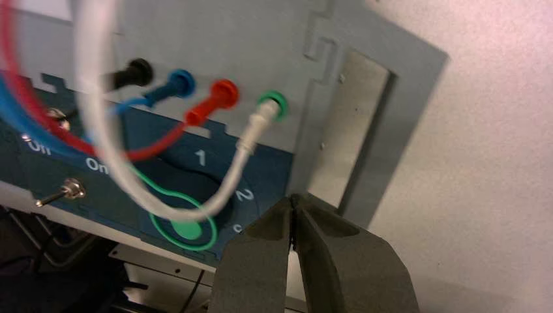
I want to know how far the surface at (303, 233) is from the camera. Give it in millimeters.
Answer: It's 112 mm away.
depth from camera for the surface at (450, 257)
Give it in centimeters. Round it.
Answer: The camera is 25 cm from the surface at (450, 257).
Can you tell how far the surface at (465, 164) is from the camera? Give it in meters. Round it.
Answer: Roughly 0.20 m from the viewpoint.
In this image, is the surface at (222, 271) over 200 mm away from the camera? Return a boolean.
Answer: False
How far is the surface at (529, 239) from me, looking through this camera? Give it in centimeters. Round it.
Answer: 22 cm from the camera.
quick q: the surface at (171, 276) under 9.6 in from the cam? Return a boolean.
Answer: False
